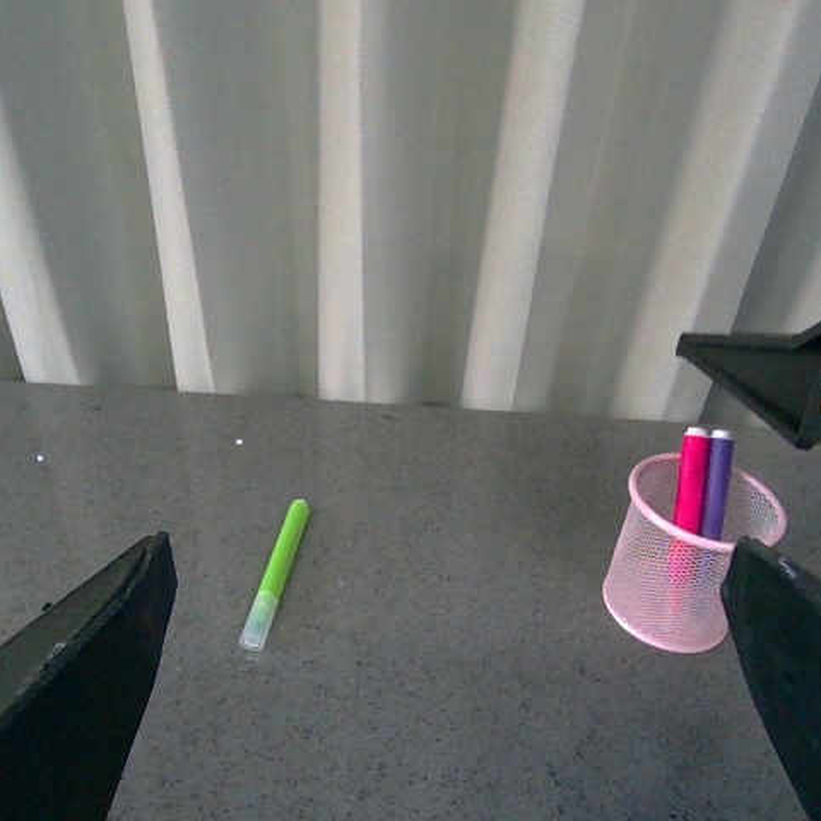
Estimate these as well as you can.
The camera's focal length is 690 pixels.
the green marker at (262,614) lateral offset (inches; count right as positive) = -3
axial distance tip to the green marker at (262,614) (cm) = 24
